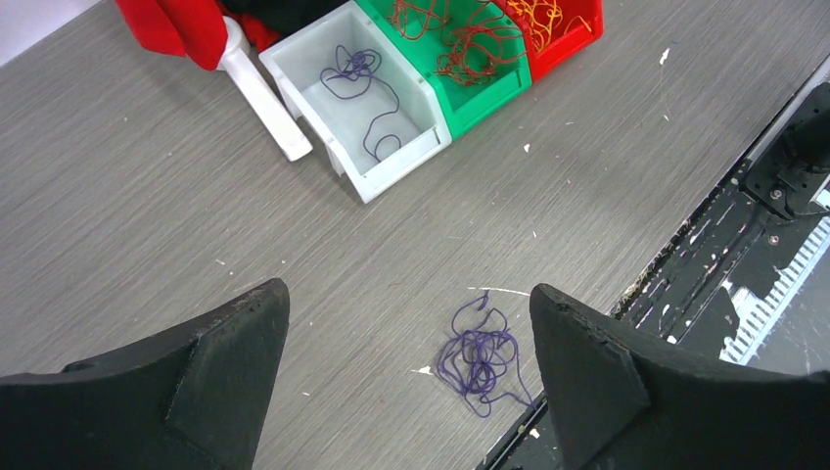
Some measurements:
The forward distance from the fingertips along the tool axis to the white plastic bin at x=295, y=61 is 358 mm.
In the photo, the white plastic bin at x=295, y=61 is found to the left of the gripper.
